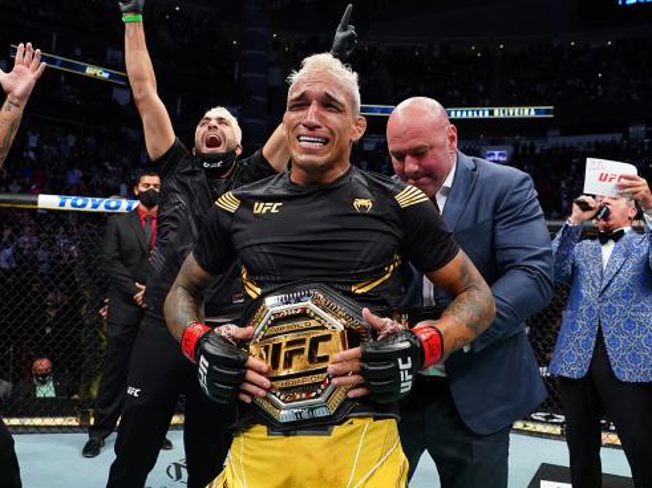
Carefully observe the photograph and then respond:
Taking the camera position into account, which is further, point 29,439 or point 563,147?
point 563,147

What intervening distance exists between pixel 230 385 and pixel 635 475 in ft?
7.24

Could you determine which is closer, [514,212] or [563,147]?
[514,212]

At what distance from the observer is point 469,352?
2076 mm

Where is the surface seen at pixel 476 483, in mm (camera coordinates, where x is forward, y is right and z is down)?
(2081, 432, 693)

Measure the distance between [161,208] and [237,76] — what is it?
19.7 metres

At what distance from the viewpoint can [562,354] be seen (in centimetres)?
336

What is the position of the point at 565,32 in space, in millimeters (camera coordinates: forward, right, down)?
(23371, 7771, -6901)

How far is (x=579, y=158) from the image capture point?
69.7 ft

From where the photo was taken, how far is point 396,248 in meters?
1.67

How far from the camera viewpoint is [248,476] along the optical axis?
1575 mm

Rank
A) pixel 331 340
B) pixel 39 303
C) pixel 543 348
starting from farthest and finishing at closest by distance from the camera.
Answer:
pixel 39 303, pixel 543 348, pixel 331 340

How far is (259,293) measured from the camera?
5.37 ft

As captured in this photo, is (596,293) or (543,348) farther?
(543,348)

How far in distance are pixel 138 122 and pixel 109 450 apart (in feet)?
55.2

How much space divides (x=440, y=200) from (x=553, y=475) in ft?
9.05

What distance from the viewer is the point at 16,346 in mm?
7292

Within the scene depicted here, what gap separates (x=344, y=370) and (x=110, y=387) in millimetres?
3288

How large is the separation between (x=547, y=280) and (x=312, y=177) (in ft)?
2.69

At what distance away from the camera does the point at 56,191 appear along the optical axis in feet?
53.3

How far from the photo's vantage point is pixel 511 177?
7.13 feet

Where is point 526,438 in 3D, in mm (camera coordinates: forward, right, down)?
(5139, 1425, 1385)

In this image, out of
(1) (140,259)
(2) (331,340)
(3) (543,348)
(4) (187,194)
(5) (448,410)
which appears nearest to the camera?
(2) (331,340)
